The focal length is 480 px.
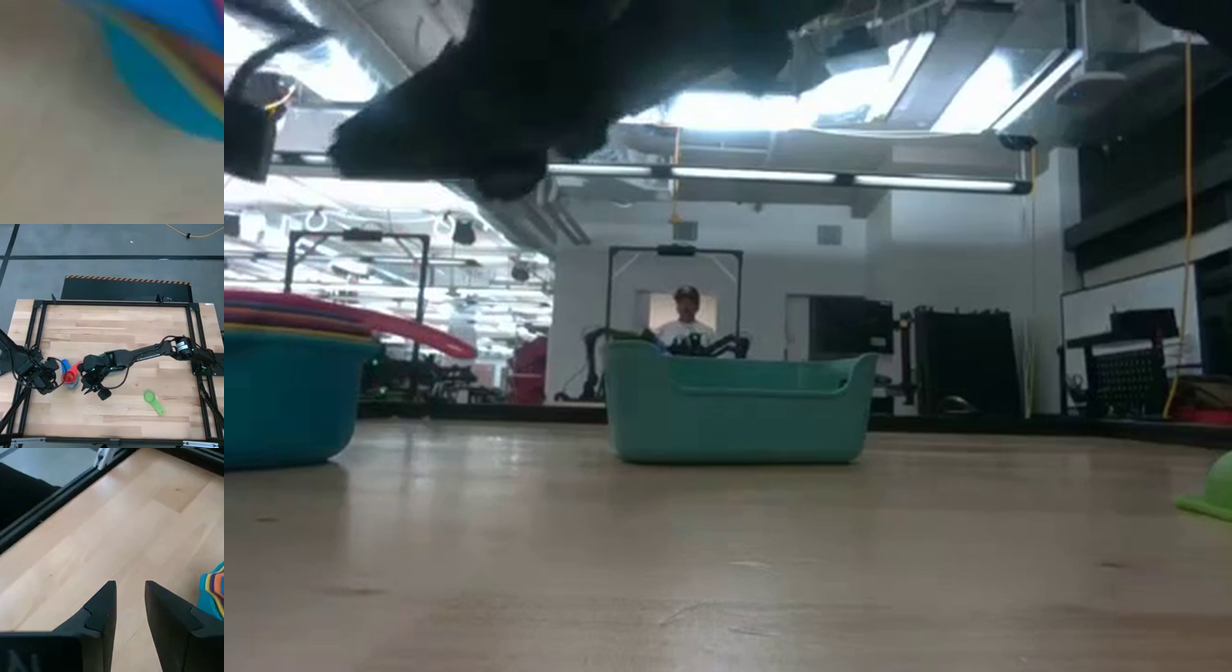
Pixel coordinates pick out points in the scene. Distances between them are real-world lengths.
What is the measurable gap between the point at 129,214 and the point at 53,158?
3.1 cm

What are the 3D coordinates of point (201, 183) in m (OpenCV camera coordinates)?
(0.028, 0.024, 0.167)

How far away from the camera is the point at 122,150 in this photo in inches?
6.33

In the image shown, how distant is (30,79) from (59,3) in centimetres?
2.6

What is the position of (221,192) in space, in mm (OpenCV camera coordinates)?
(34, 27, 168)

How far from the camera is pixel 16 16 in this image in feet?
0.506

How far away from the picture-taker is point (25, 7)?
0.155 m

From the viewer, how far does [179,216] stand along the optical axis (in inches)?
6.50

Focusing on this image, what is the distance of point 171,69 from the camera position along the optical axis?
0.114m

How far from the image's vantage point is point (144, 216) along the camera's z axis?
6.39 inches

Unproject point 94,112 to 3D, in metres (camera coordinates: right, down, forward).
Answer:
(-0.006, 0.000, 0.159)

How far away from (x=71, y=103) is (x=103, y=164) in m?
0.023

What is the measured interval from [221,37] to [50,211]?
0.082 m

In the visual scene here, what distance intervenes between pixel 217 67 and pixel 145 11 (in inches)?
0.74

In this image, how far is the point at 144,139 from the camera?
0.534ft

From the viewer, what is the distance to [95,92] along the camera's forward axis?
0.160 meters

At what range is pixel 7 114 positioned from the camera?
0.500 feet
